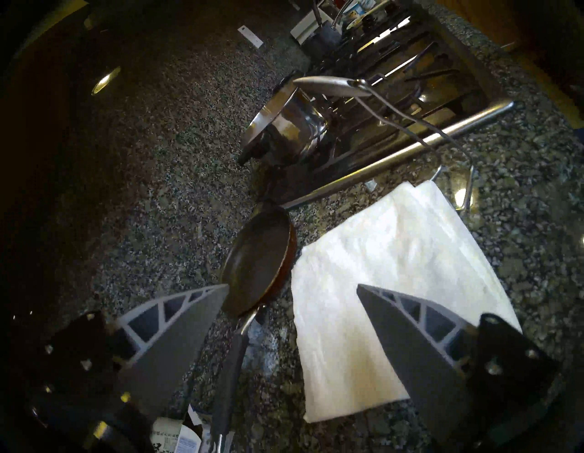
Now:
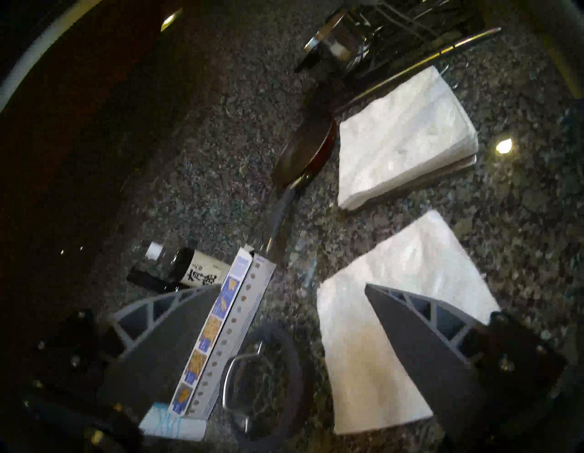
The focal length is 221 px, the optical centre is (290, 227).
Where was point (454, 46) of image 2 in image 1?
[443, 133]
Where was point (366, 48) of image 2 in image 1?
[323, 129]
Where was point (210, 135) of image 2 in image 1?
[136, 240]
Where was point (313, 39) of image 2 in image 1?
[260, 115]
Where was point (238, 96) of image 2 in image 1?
[172, 185]
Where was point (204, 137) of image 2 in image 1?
[127, 244]
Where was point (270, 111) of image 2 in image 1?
[213, 198]
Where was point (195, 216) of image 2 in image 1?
hidden
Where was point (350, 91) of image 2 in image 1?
[307, 182]
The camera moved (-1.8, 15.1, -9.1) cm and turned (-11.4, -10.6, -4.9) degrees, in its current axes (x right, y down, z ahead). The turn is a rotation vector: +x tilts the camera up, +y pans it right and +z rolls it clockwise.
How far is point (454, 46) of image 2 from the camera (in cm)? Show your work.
Same point in image 1: (443, 133)
Lens distortion: too large to triangulate
Estimated depth ≈ 28.0 cm
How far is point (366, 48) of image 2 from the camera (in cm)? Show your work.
Same point in image 1: (323, 129)
Lens distortion: too large to triangulate
Estimated depth ≈ 45.2 cm
